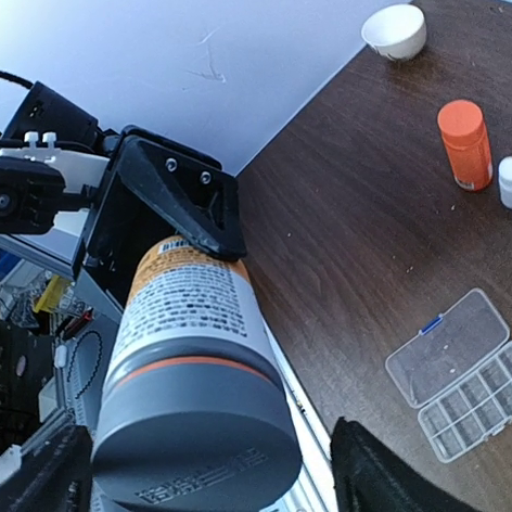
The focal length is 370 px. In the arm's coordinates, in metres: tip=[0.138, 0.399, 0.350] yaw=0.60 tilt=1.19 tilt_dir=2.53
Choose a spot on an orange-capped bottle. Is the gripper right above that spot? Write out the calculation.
Orange-capped bottle: pixel (462, 122)
Going straight down, the gripper lands at: (211, 445)
Gap right in the image ≈ 0.159 m
Gap up in the image ≈ 0.271 m
Image right, in the arm's axes = (cos(yaw), sin(yaw)) = (cos(0.60), sin(0.60)) = (0.825, 0.565)
Image up, in the arm's axes = (-sin(yaw), cos(yaw)) = (-0.565, 0.825)
Move = gap right × image right + gap up × image up = 0.159 × (0.825, 0.565) + 0.271 × (-0.565, 0.825) = (-0.022, 0.313) m
Goal = tip + move = (0.138, 0.399) + (-0.022, 0.313) = (0.116, 0.712) m
Length of the move = √((-0.022)² + 0.313²) = 0.314 m
Lined up (within 0.02 m)? 0.314 ≥ 0.02, so no
